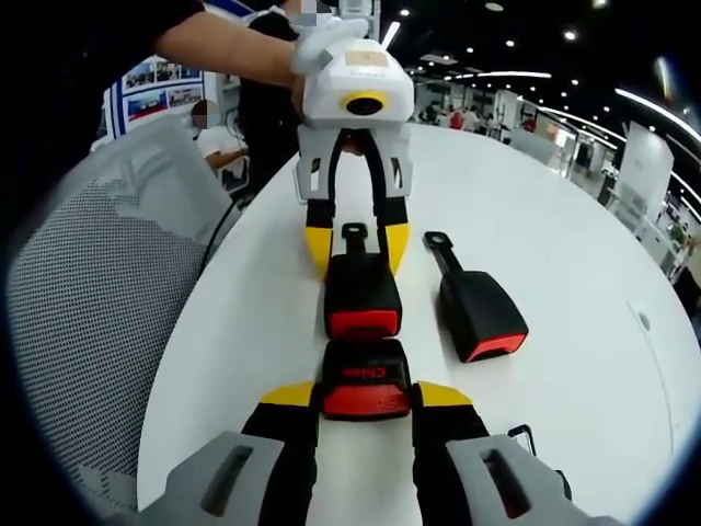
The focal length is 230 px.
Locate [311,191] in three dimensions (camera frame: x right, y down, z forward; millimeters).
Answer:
(-37, -64, 177)

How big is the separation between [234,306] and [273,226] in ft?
0.422

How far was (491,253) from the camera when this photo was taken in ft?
0.784

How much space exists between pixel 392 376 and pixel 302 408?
0.051 metres

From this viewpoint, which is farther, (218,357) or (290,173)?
(290,173)

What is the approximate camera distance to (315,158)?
0.554ft

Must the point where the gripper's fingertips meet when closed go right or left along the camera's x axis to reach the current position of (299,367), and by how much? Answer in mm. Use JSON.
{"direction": "left", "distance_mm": 43}

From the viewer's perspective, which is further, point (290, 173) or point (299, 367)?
point (290, 173)

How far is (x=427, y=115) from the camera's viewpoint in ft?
14.986

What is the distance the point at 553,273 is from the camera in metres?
0.214

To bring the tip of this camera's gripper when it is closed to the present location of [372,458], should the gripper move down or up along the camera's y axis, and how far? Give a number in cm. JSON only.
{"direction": "down", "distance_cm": 4.6}

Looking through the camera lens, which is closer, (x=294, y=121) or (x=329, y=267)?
(x=329, y=267)

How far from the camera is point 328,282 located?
171 mm

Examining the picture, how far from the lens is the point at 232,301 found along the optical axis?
0.185 m

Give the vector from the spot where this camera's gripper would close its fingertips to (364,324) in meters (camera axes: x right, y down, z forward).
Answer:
(0.000, -0.027, 0.021)

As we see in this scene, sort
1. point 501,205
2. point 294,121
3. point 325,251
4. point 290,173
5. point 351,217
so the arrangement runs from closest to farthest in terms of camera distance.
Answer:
point 325,251
point 351,217
point 501,205
point 290,173
point 294,121

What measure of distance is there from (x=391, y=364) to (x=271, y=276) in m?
0.144

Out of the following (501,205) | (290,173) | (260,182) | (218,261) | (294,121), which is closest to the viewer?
(218,261)

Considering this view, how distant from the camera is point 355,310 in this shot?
14.4 centimetres

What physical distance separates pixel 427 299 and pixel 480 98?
602.0cm

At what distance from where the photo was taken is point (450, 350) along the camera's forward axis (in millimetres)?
153

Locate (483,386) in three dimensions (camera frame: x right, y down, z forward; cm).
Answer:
(8.8, 8.1, 13.0)

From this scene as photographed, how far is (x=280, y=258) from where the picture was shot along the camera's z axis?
0.230 meters

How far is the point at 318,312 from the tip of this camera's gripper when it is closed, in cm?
7.1

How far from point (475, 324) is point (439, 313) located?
45 millimetres

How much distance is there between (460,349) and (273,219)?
0.862 feet

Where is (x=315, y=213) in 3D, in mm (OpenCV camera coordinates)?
(-34, -46, 182)
